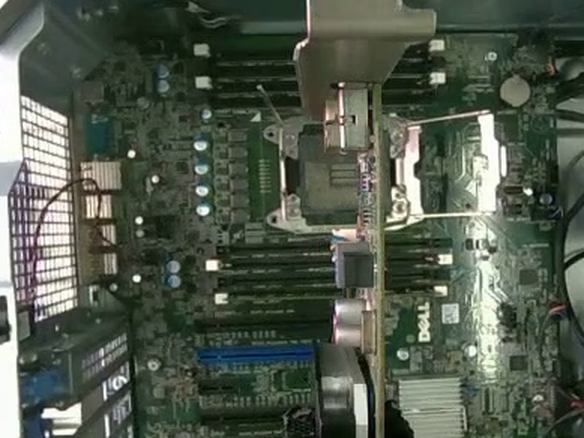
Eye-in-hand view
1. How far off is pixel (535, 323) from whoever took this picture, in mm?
388
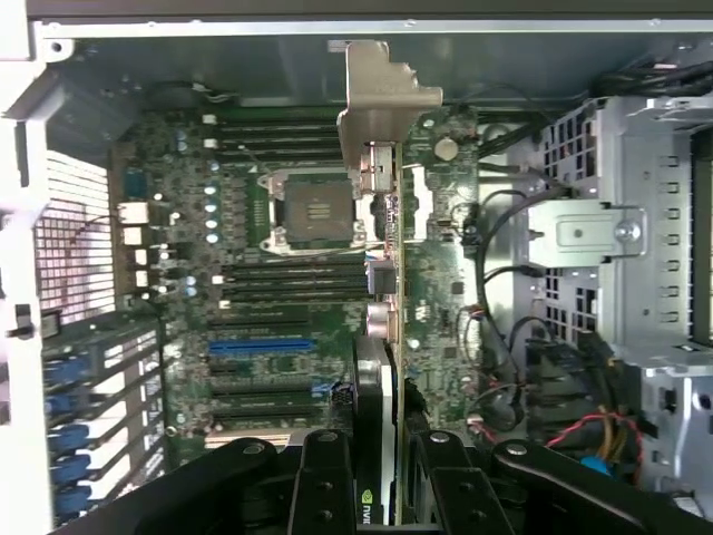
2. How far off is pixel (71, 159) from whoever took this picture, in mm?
294
